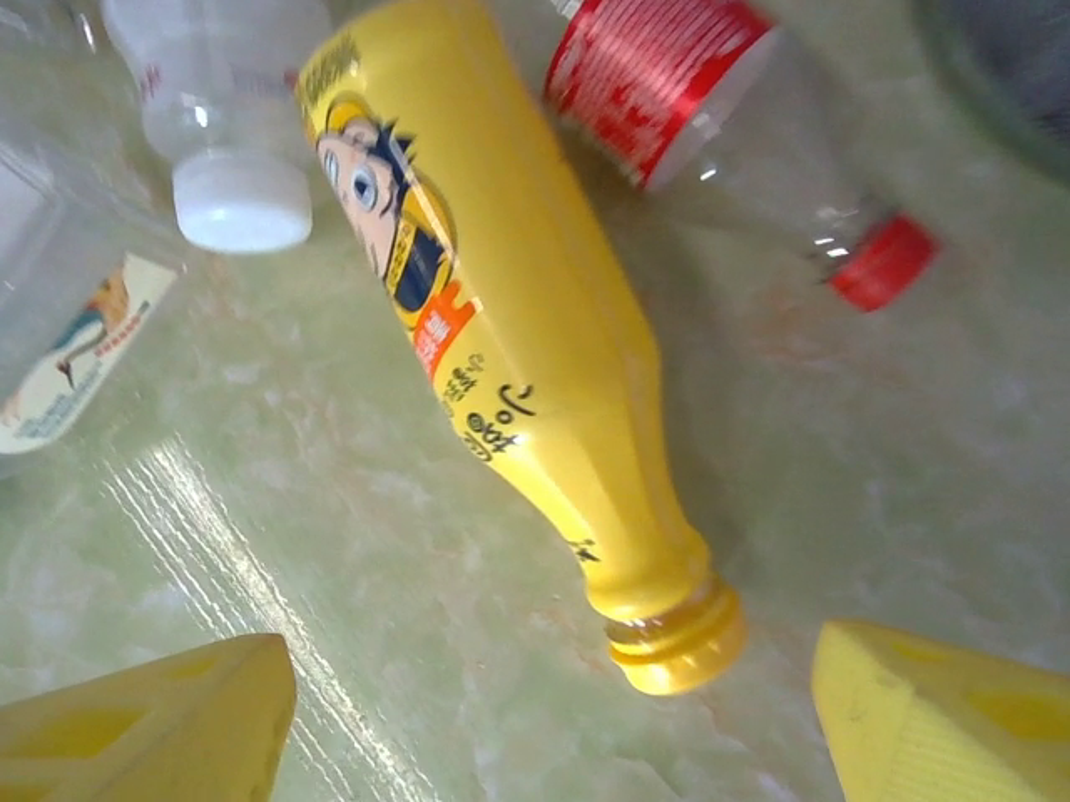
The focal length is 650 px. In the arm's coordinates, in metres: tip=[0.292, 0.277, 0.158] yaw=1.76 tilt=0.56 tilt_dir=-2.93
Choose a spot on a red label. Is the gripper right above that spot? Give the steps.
Red label: at (637, 65)
Going straight down, the gripper lands at: (555, 553)
Offset right in the picture ~ 0.027 m
Offset up in the picture ~ 0.141 m
Picture right, in the arm's axes = (cos(yaw), sin(yaw)) = (cos(1.76), sin(1.76)) = (-0.188, 0.982)
Picture up, in the arm's axes = (-sin(yaw), cos(yaw)) = (-0.982, -0.188)
Move = offset right * picture right + offset up * picture up = 0.027 * (-0.188, 0.982) + 0.141 * (-0.982, -0.188) = (-0.144, 0.000) m
Target = tip + move = (0.292, 0.277) + (-0.144, 0.000) = (0.148, 0.277) m
Length of the move = sqrt((-0.144)**2 + 0.000**2) = 0.144 m
Lined up (within 0.02 m)? 0.144 >= 0.02, so no
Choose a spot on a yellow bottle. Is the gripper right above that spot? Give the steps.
Yellow bottle: at (465, 208)
Going straight down, the gripper lands at: (555, 553)
Offset right in the picture ~ -0.020 m
Offset up in the picture ~ 0.096 m
Picture right, in the arm's axes = (cos(yaw), sin(yaw)) = (cos(1.76), sin(1.76)) = (-0.188, 0.982)
Picture up, in the arm's axes = (-sin(yaw), cos(yaw)) = (-0.982, -0.188)
Move = offset right * picture right + offset up * picture up = -0.020 * (-0.188, 0.982) + 0.096 * (-0.982, -0.188) = (-0.091, -0.038) m
Target = tip + move = (0.292, 0.277) + (-0.091, -0.038) = (0.201, 0.239) m
Length of the move = sqrt((-0.091)**2 + (-0.038)**2) = 0.099 m
Lined up (within 0.02 m)? 0.099 >= 0.02, so no
